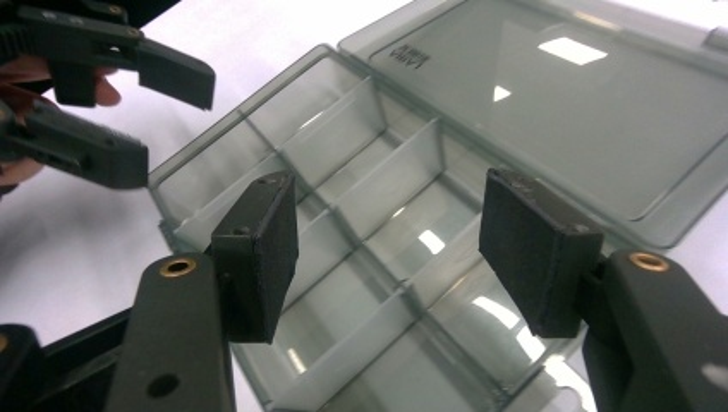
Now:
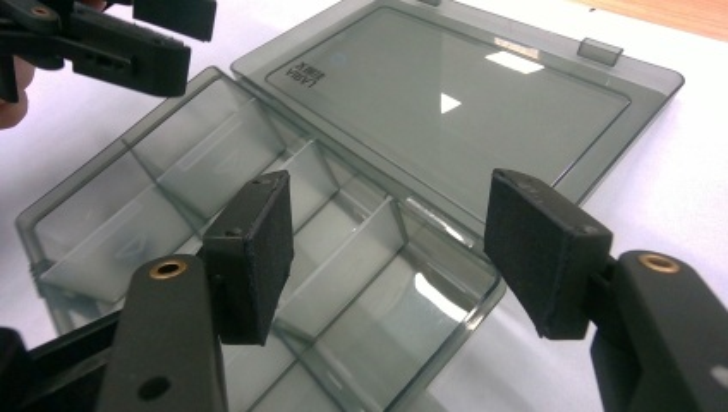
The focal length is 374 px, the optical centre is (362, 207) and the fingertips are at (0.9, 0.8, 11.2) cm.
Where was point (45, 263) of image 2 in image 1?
[172, 221]
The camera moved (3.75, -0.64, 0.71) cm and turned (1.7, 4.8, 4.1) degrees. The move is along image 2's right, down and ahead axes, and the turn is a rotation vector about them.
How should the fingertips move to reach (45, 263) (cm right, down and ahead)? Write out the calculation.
Match in image 1: (172, 221)
Lens distortion: small
Corrected for the turn = (172, 221) rotated by (-1.7, -4.8, -4.1) degrees = (132, 248)
Shift in x = 132 − 45 = 87 px
Pixels from centre = 132 − 362 = -230 px
Depth = (focal length × move right − pixels from centre × move ahead) / shift = (374 × 3.75 − (-230) × 0.71) / 87 = (1402.5 − (-163.3)) / 87 = 1565.8 / 87 = 18.0 cm
Right of the camera ≈ -15.5 cm
Down from the camera ≈ 2.7 cm
Offset = (right, down, depth) − fingertips = (-15.5, 2.7, 18.0) − (0.9, 0.8, 11.2) = (-16.4, 1.9, 6.8) cm
Between the fingers? no
